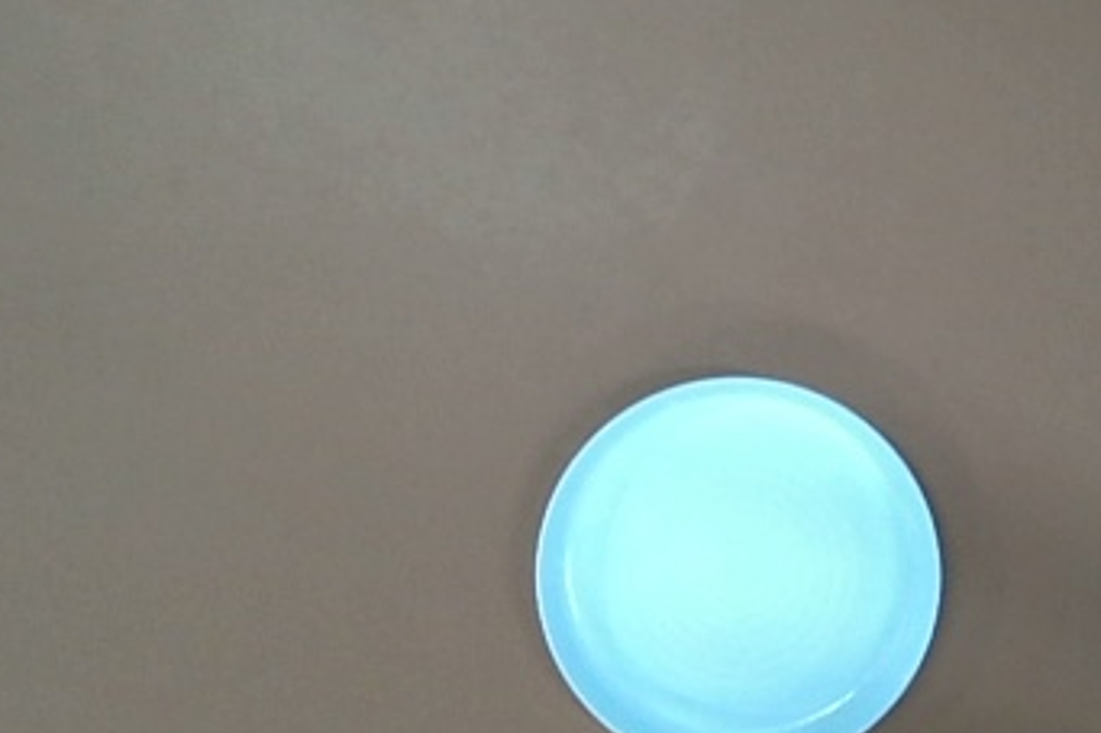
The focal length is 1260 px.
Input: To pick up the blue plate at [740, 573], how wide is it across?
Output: Something like 0.19 metres.
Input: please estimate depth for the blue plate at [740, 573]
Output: About 0.59 metres.
